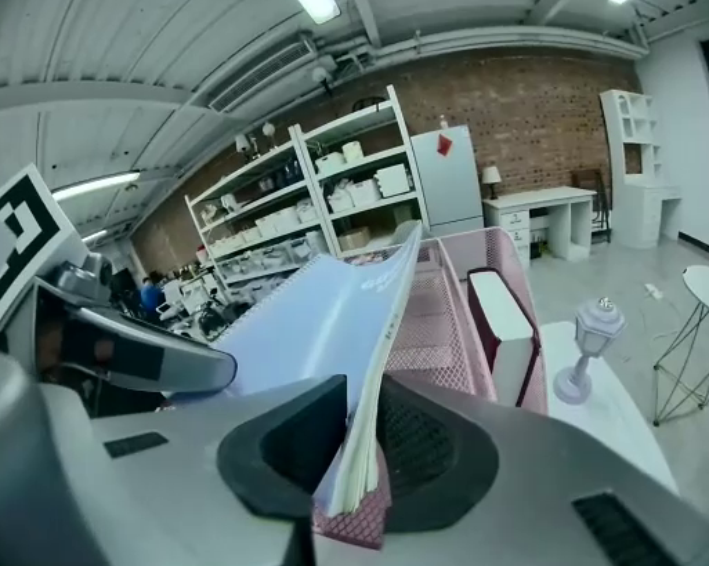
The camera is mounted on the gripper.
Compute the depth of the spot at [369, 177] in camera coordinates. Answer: 7.3 feet.
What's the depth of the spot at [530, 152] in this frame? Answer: 5.6 feet.
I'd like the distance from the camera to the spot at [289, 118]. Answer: 7.3 feet.
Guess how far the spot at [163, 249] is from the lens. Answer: 13.2 feet.
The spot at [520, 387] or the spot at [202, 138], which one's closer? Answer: The spot at [520, 387].
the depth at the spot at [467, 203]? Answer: 5.6 feet.
